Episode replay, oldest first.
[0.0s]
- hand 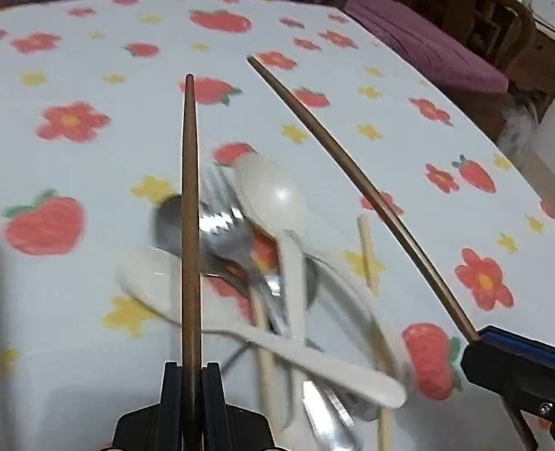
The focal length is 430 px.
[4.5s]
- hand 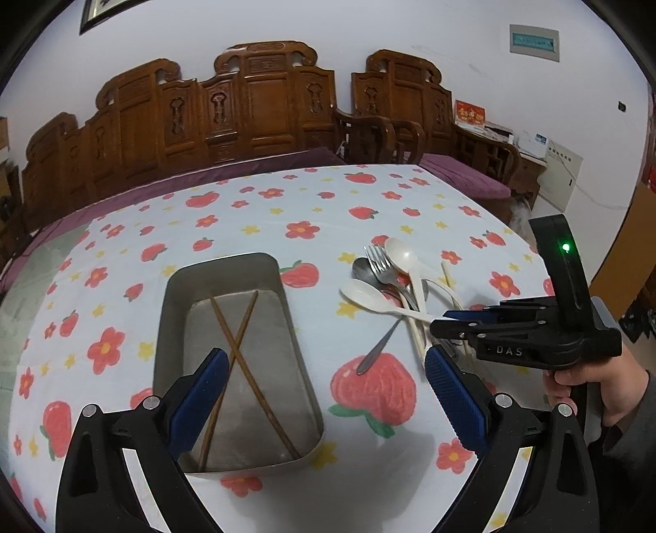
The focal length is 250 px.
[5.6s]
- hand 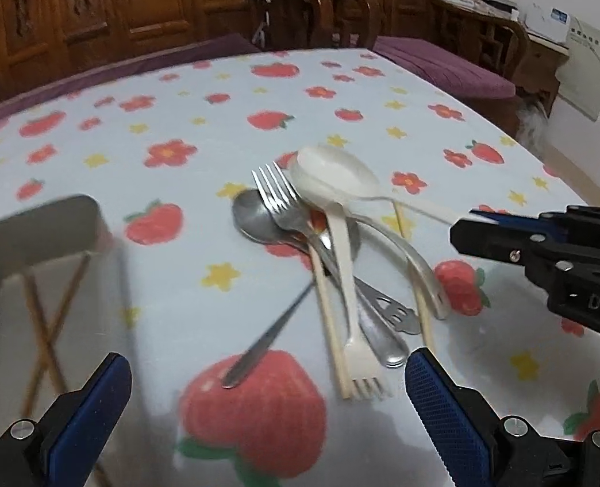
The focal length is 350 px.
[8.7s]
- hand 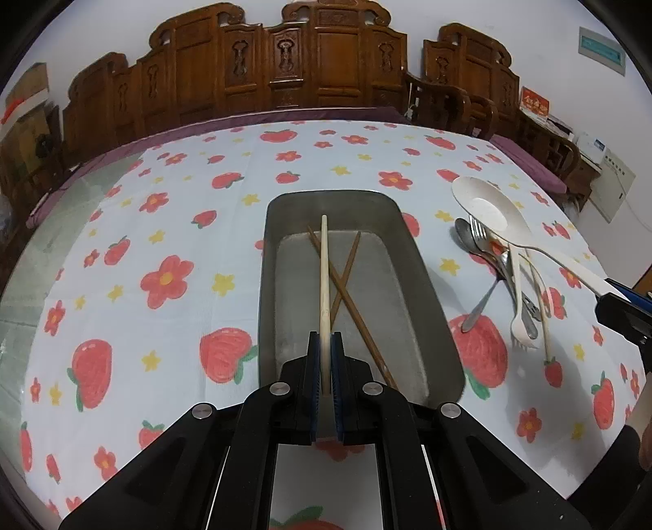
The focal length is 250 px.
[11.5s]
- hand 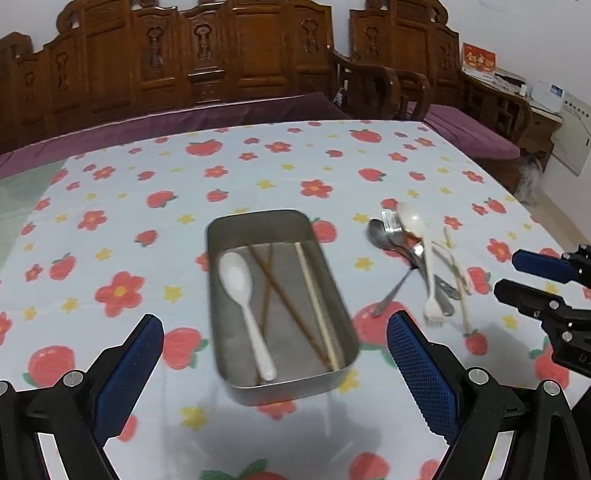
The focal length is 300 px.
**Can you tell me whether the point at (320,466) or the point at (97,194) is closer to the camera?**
That's the point at (320,466).

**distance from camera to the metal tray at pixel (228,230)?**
Approximately 35.8 centimetres.

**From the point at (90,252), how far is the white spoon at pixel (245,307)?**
Somewhere around 25.8 centimetres.

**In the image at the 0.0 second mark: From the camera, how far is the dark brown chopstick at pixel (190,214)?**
Approximately 15.4 centimetres.

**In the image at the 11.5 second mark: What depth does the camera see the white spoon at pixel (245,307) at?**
I'd estimate 31.1 centimetres.

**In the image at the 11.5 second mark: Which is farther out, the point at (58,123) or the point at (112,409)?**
I think the point at (58,123).

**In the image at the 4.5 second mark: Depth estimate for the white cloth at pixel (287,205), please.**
It's about 46.6 centimetres away.

